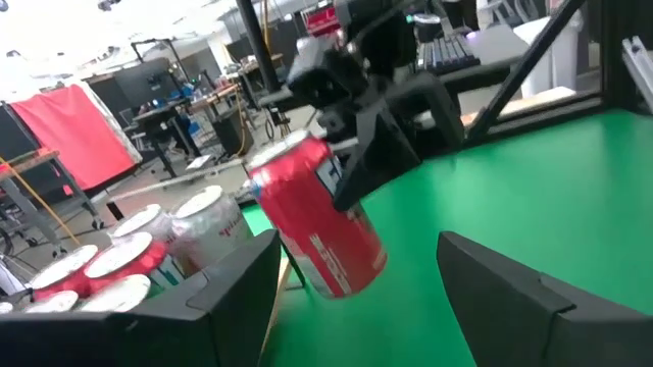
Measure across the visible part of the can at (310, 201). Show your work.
True size: about 12.0 cm
Opposite edges: (275, 145), (364, 288)
Apparent size = sqrt((364 - 275)^2 + (288 - 145)^2) = 168 px
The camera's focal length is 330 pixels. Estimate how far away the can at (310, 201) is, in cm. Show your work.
Distance = focal length * true size / apparent size = 330 * 12.0 / 168 = 23.6 cm
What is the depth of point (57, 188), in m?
3.743
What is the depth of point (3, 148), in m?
3.610
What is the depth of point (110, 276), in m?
0.248
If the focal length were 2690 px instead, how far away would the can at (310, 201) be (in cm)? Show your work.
Distance = focal length * true size / apparent size = 2690 * 12.0 / 168 = 192.1 cm
